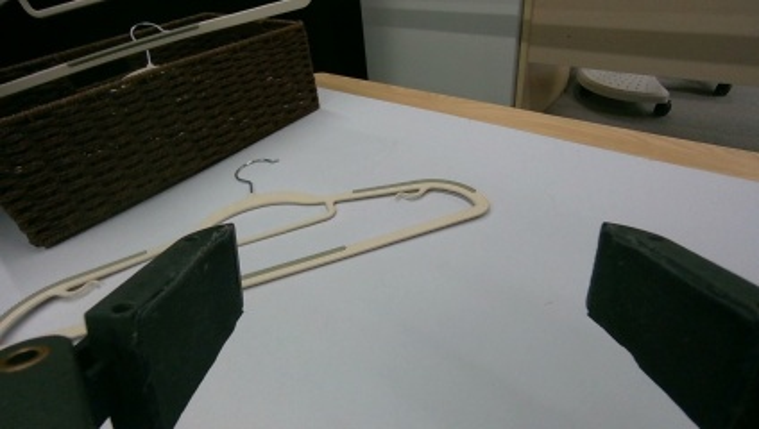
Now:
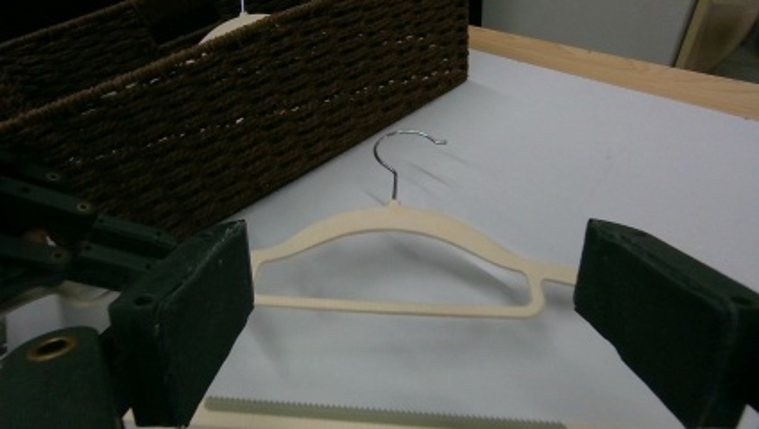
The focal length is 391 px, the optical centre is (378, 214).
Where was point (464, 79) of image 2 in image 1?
[317, 107]
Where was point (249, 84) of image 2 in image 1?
[155, 106]
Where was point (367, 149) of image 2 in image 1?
[246, 153]
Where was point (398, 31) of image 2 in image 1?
[260, 74]
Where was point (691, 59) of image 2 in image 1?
[525, 101]
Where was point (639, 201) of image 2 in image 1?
[404, 163]
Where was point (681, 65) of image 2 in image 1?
[518, 104]
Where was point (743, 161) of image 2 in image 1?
[461, 140]
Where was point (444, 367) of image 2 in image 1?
[280, 250]
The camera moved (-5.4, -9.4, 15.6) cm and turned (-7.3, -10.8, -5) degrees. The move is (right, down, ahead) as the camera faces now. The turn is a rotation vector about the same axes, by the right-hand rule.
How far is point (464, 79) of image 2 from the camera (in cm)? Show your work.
In image 1: (317, 107)
Lens distortion: small
Corrected for the turn = (317, 107) rotated by (7.3, 10.8, 5) degrees = (402, 51)
Shift in x = 402 − 464 = -62 px
Pixels from centre = 402 − 378 = 24 px
Depth = (focal length × move right − pixels from centre × move ahead) / shift = (391 × (-5.4) − 24 × 15.6) / (-62) = (-2111.4 − 374.4) / (-62) = -2485.8 / (-62) = 40.1 cm
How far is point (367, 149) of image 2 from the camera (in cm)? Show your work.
In image 1: (246, 153)
Lens distortion: small
Corrected for the turn = (246, 153) rotated by (7.3, 10.8, 5) degrees = (329, 96)
Shift in y = 96 − 149 = -53 px
Pixels from centre = 96 − 214 = -118 px
Depth = (focal length × move down − pixels from centre × move ahead) / shift = (391 × (-9.4) − (-118) × 15.6) / (-53) = (-3675.4 − (-1840.8)) / (-53) = -1834.6 / (-53) = 34.6 cm
